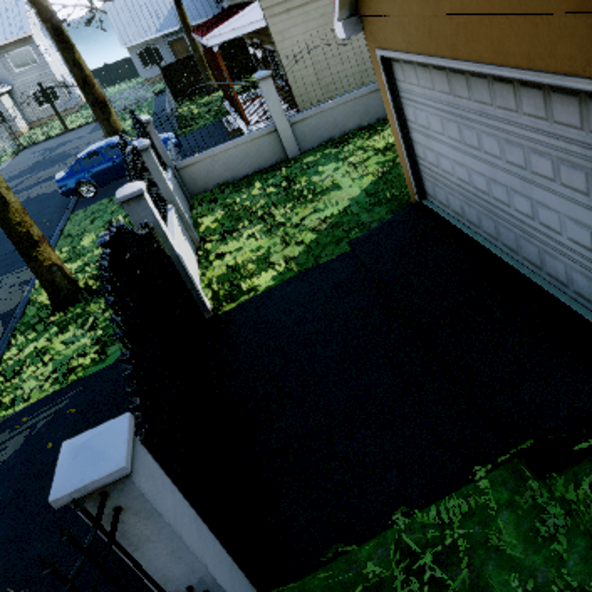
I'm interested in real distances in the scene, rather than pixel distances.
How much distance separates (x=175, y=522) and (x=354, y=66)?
17.4 m

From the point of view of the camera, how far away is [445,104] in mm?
6726

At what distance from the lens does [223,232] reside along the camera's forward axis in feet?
40.6

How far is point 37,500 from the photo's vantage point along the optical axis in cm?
733

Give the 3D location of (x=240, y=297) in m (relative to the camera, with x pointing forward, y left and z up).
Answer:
(9.70, 0.90, -0.02)

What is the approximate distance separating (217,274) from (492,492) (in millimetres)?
7169

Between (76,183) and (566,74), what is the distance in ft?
62.8

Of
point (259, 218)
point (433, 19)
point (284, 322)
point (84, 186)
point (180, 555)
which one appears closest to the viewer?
point (180, 555)

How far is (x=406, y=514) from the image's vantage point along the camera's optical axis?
4830 millimetres

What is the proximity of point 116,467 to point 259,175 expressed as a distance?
12.8 m

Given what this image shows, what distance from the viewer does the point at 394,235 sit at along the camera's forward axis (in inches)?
345

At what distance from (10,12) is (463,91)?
51.5 meters

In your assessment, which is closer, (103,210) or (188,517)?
(188,517)

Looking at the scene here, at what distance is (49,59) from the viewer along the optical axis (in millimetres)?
47646

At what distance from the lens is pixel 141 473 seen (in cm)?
343

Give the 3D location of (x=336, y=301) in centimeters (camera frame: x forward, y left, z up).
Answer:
(828, -67, -7)

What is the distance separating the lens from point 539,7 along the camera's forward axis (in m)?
3.98

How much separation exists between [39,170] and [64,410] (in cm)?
2473

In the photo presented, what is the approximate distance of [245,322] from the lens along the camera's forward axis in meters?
8.90

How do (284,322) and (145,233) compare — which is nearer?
(145,233)

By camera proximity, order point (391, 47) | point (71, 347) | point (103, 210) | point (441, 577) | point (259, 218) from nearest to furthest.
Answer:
point (441, 577) < point (391, 47) < point (71, 347) < point (259, 218) < point (103, 210)

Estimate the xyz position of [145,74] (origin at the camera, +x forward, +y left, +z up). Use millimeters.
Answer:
(48353, 12496, 19051)

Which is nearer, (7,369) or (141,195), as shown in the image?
(141,195)
